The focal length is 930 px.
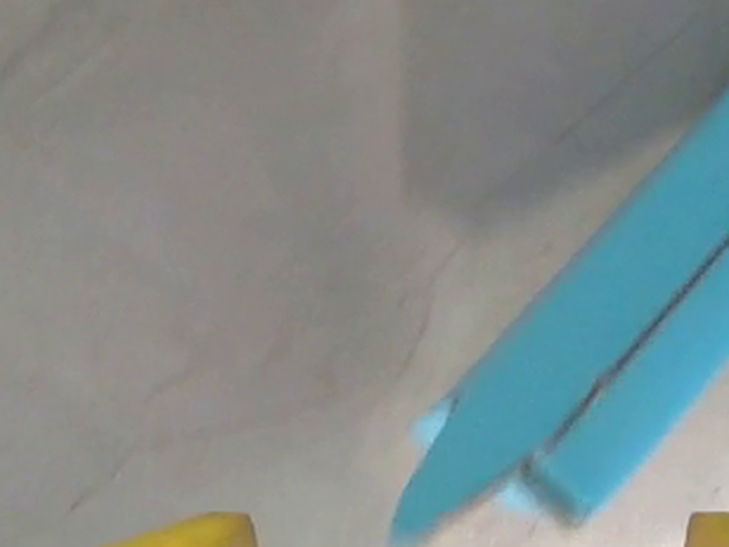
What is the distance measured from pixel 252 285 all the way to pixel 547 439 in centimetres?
16.2

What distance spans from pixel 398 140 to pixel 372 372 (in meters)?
0.074

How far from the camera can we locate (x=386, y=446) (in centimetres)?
29.8

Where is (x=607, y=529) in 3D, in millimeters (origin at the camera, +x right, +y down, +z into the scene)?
(79, 83, 299)

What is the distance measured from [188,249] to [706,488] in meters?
0.184

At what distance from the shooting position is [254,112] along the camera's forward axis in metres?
0.297

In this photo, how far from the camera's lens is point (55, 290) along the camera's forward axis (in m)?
0.297

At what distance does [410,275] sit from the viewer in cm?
29.8

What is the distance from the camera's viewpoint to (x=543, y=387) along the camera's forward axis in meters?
0.159

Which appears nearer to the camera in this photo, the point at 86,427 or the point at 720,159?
the point at 720,159

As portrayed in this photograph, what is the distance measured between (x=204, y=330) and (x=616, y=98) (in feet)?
0.499

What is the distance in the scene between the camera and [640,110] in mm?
299

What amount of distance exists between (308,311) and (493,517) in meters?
0.088

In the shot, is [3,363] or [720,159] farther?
[3,363]

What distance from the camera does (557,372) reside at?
0.159 metres

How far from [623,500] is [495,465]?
0.163m

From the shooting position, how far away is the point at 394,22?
297 mm

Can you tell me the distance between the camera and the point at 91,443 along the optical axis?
0.974ft

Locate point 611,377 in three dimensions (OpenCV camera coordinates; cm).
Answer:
(4.0, 1.7, 15.0)

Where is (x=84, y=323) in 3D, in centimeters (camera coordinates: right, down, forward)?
(-8.5, 1.5, 29.7)

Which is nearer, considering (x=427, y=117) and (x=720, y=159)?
(x=720, y=159)
